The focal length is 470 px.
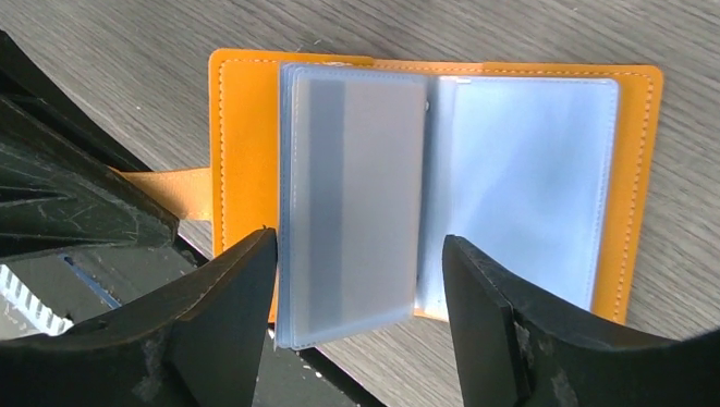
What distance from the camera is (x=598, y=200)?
0.535ft

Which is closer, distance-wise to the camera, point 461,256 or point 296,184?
point 461,256

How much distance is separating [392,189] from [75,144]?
0.105m

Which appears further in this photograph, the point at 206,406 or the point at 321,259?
the point at 321,259

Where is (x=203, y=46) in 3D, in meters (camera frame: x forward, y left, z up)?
(0.221, 0.074, 0.074)

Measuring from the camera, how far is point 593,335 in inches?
2.76

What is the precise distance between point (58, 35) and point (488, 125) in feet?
0.792

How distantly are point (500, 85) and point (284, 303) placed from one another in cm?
10.7

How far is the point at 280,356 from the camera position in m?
0.238

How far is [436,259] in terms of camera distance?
187 mm

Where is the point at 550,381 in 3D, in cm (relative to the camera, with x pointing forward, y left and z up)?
(6.3, -2.6, -2.4)

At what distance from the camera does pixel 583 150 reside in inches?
6.39

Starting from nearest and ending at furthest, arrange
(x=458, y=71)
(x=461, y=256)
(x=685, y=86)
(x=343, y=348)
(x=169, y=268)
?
(x=461, y=256), (x=685, y=86), (x=458, y=71), (x=343, y=348), (x=169, y=268)

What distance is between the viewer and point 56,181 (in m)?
0.140

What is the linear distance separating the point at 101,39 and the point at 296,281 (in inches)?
7.32

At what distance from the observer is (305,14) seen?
0.196m

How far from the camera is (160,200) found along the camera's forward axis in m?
0.164

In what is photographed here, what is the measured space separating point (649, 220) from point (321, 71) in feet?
0.399

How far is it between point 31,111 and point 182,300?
0.304ft

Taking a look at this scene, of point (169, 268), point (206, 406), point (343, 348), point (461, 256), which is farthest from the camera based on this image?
point (169, 268)

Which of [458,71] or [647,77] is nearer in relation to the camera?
[647,77]

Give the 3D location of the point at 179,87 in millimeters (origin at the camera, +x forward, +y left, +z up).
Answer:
(232, 89, 57)

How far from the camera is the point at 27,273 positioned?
1.008ft
